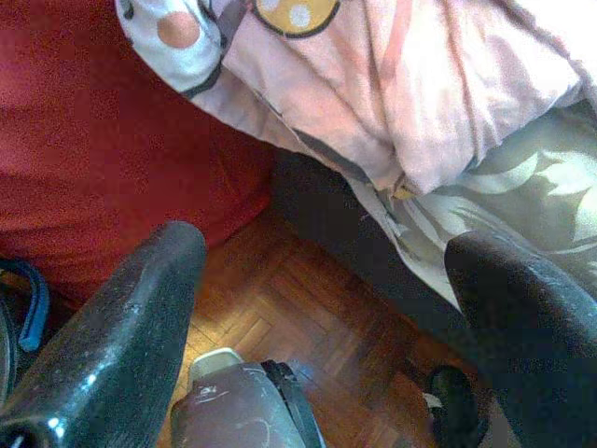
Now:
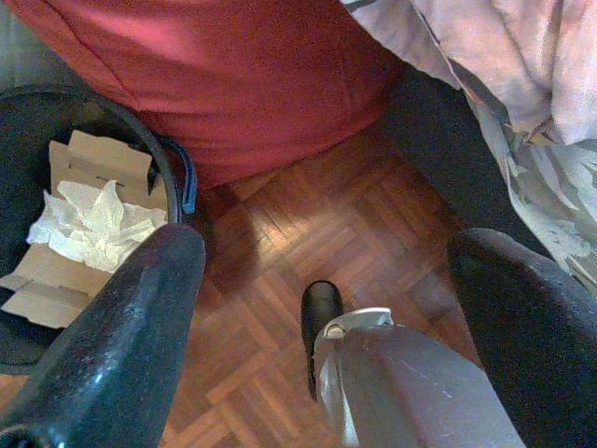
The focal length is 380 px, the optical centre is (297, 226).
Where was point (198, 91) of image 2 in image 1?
[41, 203]
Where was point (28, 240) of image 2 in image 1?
out of view
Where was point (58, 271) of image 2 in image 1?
out of view
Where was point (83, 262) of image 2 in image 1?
out of view
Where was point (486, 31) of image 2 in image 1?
[319, 98]
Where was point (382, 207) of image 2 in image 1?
[292, 291]
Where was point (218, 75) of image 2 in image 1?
[64, 181]
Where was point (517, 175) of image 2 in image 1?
[400, 233]
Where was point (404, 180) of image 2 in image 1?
[308, 259]
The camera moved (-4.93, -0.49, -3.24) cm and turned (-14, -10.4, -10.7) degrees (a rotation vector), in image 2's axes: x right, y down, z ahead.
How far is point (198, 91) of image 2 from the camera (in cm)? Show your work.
Match in image 1: (41, 203)
Lens distortion: small
With the camera's turn undone = (41, 203) rotated by (14, 10.4, 10.7) degrees = (136, 74)
Parallax in x = 136 - 198 = -62 px
Pixels from centre = 136 - 297 = -161 px
Depth = (focal length * move right - pixels from centre * move ahead) / parallax = (380 * (-4.93) - (-161) * (-3.24)) / (-62) = (-1873.4 - 521.64) / (-62) = -2395.04 / (-62) = 38.6 cm
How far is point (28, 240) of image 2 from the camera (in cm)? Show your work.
Match in image 1: out of view, so can't triangulate
Estimated depth ~ 51.1 cm
